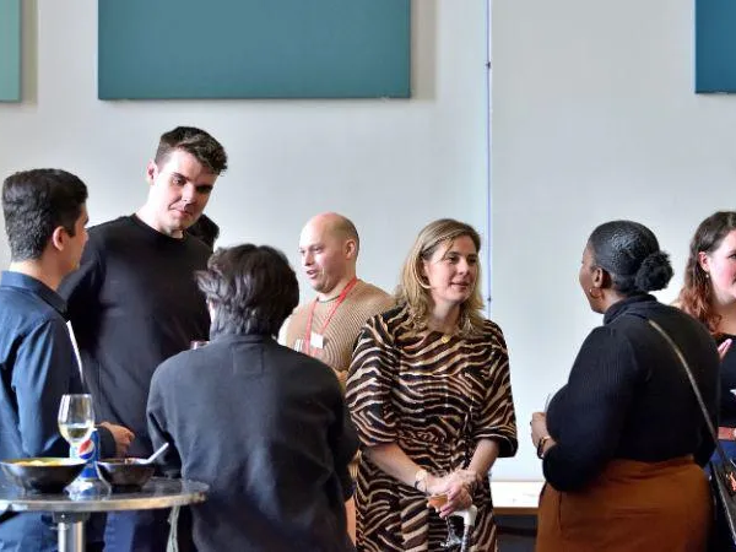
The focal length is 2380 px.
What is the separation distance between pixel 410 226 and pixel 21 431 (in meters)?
6.43

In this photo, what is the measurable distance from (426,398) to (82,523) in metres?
2.12

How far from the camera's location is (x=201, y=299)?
6.88 metres

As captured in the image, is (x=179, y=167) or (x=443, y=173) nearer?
(x=179, y=167)

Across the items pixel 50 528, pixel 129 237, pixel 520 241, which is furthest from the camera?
pixel 520 241

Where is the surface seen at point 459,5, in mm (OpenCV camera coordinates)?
(446, -1319, 11610)

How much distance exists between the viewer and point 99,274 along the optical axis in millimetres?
6651

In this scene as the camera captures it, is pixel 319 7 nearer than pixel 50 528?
No

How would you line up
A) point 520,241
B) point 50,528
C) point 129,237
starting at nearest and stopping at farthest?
point 50,528
point 129,237
point 520,241

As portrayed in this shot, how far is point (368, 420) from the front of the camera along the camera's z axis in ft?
22.2

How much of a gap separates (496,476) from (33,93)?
116 inches

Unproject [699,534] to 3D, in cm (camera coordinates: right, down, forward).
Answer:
(88, 69, 632)

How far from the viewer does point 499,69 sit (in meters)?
11.4

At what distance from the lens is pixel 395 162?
11639 millimetres

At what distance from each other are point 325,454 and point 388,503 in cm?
156

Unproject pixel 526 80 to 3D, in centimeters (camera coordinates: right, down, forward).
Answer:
(76, -94, 1143)

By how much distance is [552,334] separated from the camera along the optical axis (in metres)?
11.4

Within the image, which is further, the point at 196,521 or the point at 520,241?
the point at 520,241

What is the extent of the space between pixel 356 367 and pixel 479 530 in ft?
1.94

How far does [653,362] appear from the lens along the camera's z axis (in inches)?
243

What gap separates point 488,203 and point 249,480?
643cm

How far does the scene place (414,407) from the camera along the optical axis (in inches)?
271

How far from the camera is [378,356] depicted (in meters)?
6.87
